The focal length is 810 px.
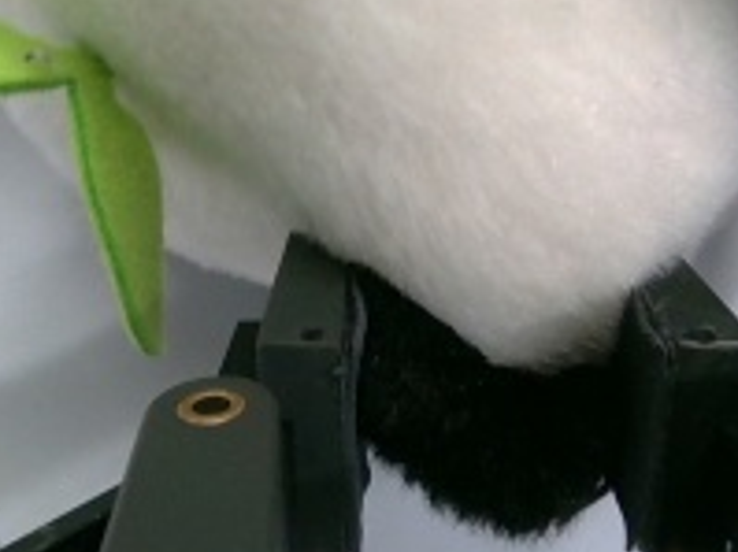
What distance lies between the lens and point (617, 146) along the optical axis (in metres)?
0.088

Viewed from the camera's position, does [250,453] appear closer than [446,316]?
Yes

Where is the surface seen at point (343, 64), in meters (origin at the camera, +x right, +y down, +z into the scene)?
(-0.003, -0.024, 0.091)

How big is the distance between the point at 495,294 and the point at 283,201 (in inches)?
1.06

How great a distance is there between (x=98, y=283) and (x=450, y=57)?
90 mm

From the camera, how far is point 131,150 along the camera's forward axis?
9.6cm

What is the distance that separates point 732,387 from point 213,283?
0.351 feet

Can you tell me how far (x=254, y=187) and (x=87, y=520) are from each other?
0.041 meters

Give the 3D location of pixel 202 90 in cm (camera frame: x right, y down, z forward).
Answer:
(-1.8, -2.0, 8.7)

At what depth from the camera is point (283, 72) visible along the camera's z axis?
0.086 metres

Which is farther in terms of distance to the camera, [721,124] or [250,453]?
[721,124]

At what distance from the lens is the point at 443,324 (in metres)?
0.089

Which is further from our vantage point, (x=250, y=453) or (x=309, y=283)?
(x=309, y=283)

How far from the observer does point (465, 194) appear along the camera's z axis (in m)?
0.080

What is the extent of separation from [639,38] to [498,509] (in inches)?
2.19

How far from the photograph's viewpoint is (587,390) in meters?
0.088

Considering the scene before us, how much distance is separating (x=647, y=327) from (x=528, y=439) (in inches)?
0.73

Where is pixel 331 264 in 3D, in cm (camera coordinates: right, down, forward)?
(-0.4, -0.1, 9.0)

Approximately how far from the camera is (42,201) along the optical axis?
0.501ft

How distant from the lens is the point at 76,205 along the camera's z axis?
15.5cm

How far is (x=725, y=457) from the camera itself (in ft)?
0.245
